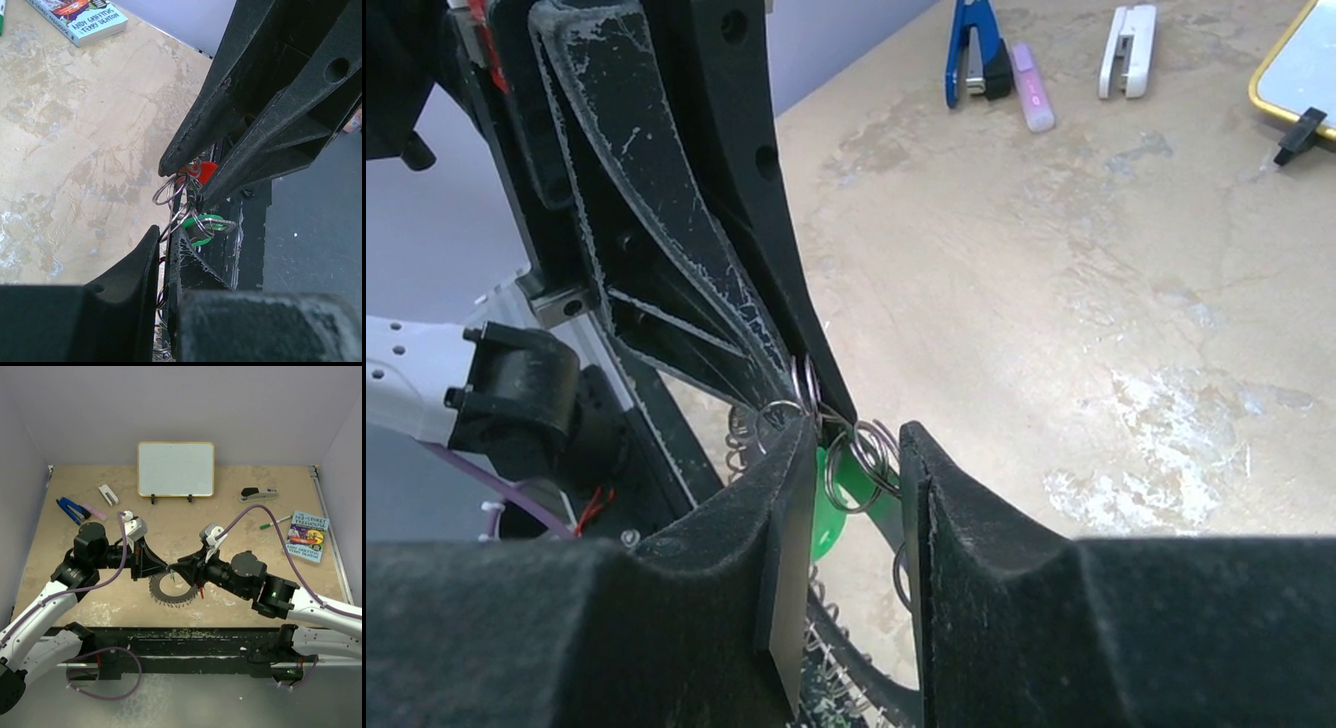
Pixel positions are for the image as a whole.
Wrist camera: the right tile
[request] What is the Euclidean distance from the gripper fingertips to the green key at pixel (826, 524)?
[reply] 0.032 m from the fingertips.
